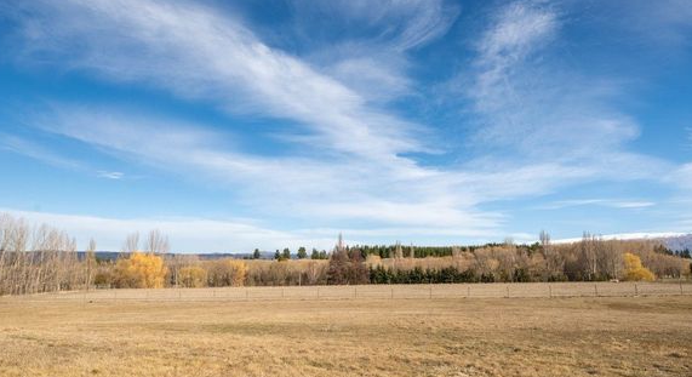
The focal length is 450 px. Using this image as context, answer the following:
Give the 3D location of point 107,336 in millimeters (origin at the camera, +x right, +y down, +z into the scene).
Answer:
(-13232, 8250, 24482)

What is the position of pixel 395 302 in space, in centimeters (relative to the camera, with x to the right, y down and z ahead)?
(594, 1411, 5538)

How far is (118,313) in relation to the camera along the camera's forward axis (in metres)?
44.7

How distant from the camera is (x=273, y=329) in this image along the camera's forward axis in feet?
93.6

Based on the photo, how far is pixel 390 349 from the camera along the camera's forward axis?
20004 mm

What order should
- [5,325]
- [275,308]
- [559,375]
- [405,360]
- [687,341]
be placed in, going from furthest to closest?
[275,308] > [5,325] > [687,341] > [405,360] > [559,375]

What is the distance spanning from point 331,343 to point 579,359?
34.7 feet

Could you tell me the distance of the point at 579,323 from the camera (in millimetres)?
30066

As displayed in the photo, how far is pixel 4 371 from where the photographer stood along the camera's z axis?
1437cm

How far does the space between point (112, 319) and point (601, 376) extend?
119 ft

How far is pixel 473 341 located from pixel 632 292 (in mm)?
55104

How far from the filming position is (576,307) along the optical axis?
44429mm

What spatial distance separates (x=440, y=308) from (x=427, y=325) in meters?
16.5

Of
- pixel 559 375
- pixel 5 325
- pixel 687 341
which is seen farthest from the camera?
pixel 5 325

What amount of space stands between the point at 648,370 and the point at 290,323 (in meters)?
22.1

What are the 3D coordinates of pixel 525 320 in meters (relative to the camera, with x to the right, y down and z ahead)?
(12.46, 9.35, 31.98)

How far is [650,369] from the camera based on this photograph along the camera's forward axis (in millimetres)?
15833

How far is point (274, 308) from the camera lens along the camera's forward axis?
47791mm

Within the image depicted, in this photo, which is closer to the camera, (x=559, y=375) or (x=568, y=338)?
(x=559, y=375)

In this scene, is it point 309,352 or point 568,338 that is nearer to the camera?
point 309,352

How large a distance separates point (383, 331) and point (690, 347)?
47.5 feet

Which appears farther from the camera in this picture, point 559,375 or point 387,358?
point 387,358

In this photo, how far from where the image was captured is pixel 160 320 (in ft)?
118
